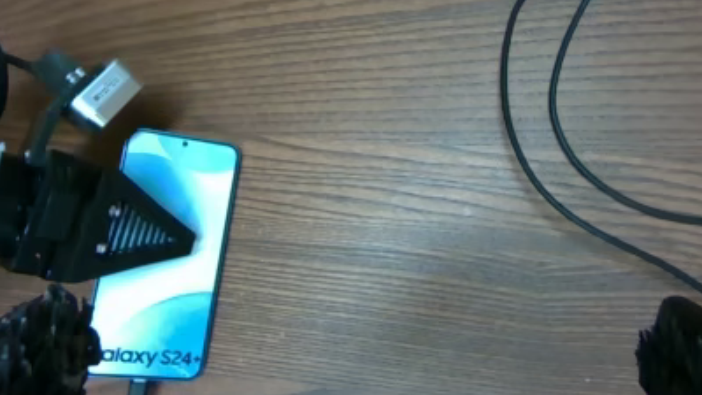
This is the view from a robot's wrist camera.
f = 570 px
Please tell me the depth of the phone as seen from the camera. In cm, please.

37.6

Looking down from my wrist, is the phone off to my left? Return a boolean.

true

